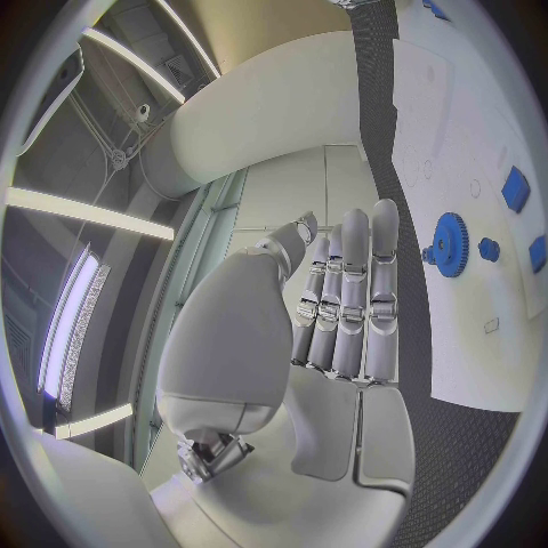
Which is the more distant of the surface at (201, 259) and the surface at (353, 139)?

That would be the surface at (201, 259).

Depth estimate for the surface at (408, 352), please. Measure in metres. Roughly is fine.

Depth: 0.2 metres.

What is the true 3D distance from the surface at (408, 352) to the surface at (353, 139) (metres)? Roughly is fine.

It's about 1.2 metres.

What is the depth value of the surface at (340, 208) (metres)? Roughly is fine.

The depth is 1.1 metres.

